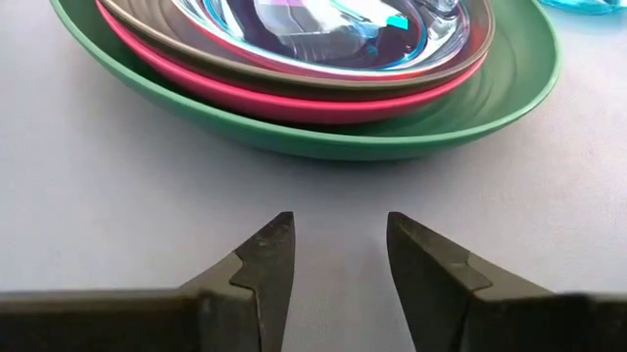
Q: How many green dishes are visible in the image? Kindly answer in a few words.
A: One green dish
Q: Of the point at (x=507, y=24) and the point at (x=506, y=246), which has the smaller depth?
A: The point at (x=506, y=246) is closer to the camera.
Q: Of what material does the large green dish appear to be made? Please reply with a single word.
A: Plastic
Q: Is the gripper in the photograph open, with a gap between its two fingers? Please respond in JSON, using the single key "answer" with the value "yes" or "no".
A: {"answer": "yes"}
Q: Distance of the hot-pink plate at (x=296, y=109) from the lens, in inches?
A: Around 4.3 inches.
